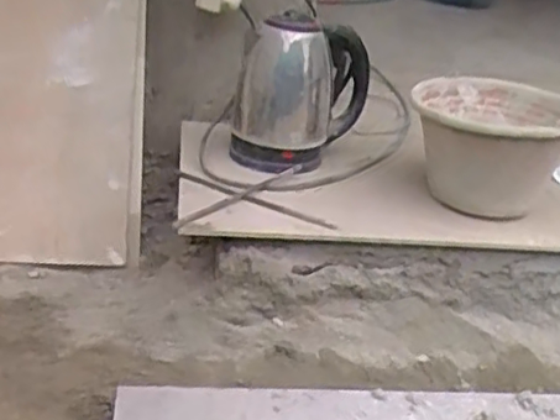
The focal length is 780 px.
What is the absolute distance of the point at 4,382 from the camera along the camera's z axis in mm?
927

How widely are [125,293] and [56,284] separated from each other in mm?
108

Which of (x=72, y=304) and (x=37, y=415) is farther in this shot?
(x=72, y=304)

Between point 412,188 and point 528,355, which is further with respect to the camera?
point 412,188

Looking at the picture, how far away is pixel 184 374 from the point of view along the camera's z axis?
98.7cm

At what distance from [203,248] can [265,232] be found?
0.590 feet

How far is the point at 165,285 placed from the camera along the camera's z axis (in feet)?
3.678

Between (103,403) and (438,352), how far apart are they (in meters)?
0.458

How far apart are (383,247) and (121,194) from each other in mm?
427

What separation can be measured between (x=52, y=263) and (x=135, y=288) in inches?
5.46

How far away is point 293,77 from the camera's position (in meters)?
1.227

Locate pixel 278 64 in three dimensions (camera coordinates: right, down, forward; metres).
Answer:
(-0.002, -0.232, 1.238)

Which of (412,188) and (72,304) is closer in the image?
(72,304)

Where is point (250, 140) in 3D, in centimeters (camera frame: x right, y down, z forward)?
(-4.6, -10.9, 120.9)

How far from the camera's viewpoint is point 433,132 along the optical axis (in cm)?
117.0

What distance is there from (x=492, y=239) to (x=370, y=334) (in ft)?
0.714

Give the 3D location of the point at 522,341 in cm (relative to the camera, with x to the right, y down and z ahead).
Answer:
(35.5, 19.3, 113.6)

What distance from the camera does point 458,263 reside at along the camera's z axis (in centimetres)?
109.2

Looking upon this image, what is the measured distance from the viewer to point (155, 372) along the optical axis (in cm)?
98.2

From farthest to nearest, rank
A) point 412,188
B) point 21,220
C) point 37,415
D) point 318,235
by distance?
point 412,188, point 21,220, point 318,235, point 37,415

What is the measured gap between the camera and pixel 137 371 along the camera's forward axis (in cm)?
97.8

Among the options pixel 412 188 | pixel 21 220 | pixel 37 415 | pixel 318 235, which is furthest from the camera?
pixel 412 188

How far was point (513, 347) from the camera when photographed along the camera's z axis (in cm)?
111.6
